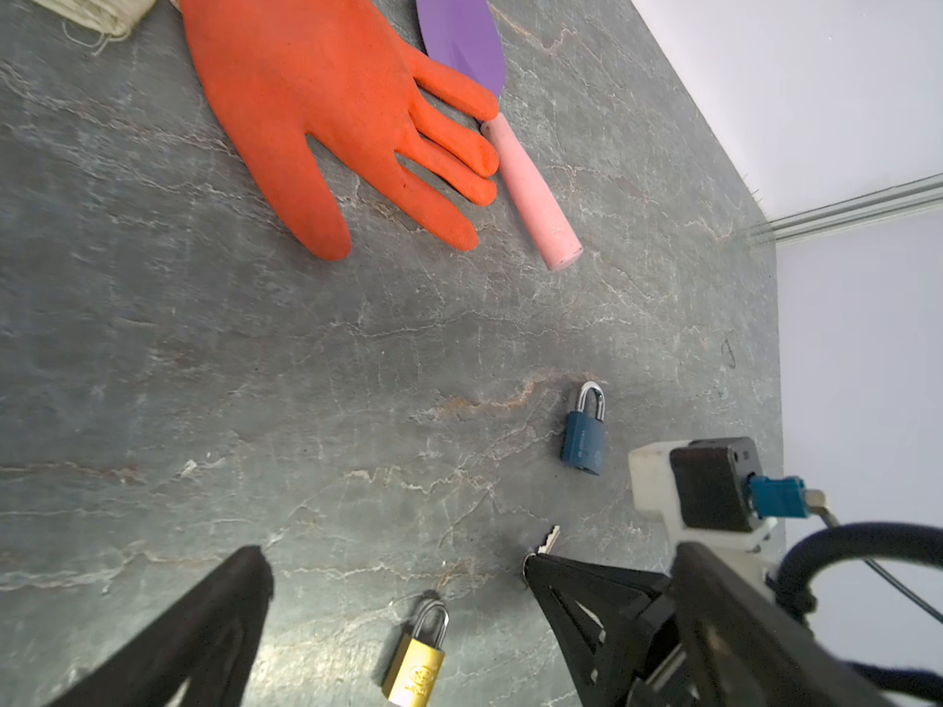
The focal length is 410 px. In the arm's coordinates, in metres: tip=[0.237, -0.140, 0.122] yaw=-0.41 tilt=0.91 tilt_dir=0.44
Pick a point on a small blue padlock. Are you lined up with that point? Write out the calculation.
Small blue padlock: at (584, 441)
Going straight down, the gripper lands at: (291, 501)
Error right in the image ≈ 0.196 m
Error up in the image ≈ 0.016 m
Image right, in the arm's axes = (cos(yaw), sin(yaw)) = (cos(-0.41), sin(-0.41)) = (0.917, -0.399)
Image up, in the arm's axes = (-sin(yaw), cos(yaw)) = (0.399, 0.917)
Move = error right × image right + error up × image up = 0.196 × (0.917, -0.399) + 0.016 × (0.399, 0.917) = (0.186, -0.064) m
New position = tip + move = (0.237, -0.140) + (0.186, -0.064) = (0.423, -0.204) m
Length of the move = √(0.186² + (-0.064)²) = 0.197 m
Lined up (within 0.02 m)? 0.197 ≥ 0.02, so no
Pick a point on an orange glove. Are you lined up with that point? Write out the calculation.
Orange glove: at (303, 61)
Going straight down, the gripper lands at: (291, 501)
Error right in the image ≈ -0.016 m (measured in the arm's xy plane; from this camera angle, the point appears right of the landing spot)
Error up in the image ≈ 0.176 m
Image right, in the arm's axes = (cos(yaw), sin(yaw)) = (cos(-0.41), sin(-0.41)) = (0.917, -0.399)
Image up, in the arm's axes = (-sin(yaw), cos(yaw)) = (0.399, 0.917)
Move = error right × image right + error up × image up = -0.016 × (0.917, -0.399) + 0.176 × (0.399, 0.917) = (0.056, 0.168) m
New position = tip + move = (0.237, -0.140) + (0.056, 0.168) = (0.293, 0.028) m
Length of the move = √(0.056² + 0.168²) = 0.177 m
Lined up (within 0.02 m)? 0.177 ≥ 0.02, so no
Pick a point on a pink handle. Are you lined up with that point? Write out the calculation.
Pink handle: at (544, 220)
Going straight down, the gripper lands at: (291, 501)
Error right in the image ≈ 0.136 m
Error up in the image ≈ 0.149 m
Image right, in the arm's axes = (cos(yaw), sin(yaw)) = (cos(-0.41), sin(-0.41)) = (0.917, -0.399)
Image up, in the arm's axes = (-sin(yaw), cos(yaw)) = (0.399, 0.917)
Move = error right × image right + error up × image up = 0.136 × (0.917, -0.399) + 0.149 × (0.399, 0.917) = (0.184, 0.082) m
New position = tip + move = (0.237, -0.140) + (0.184, 0.082) = (0.421, -0.058) m
Length of the move = √(0.184² + 0.082²) = 0.201 m
Lined up (within 0.02 m)? 0.201 ≥ 0.02, so no
